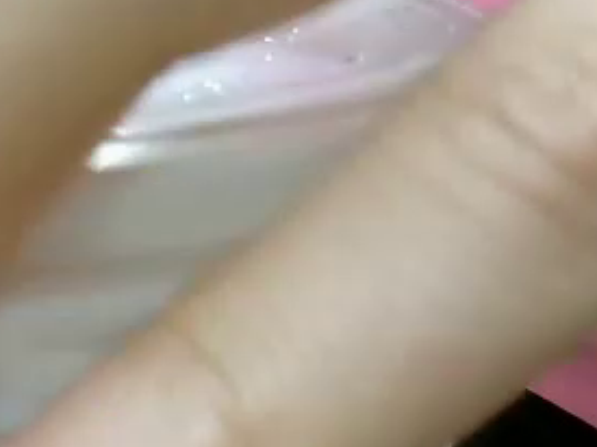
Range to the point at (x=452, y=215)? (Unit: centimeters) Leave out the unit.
4.9
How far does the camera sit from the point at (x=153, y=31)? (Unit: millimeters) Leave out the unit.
50
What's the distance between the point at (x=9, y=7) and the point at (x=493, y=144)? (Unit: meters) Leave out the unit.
0.031
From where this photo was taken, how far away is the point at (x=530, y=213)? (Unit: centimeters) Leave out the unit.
4.9
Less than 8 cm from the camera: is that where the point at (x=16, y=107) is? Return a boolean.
true
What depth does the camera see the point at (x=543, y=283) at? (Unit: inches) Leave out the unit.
2.0
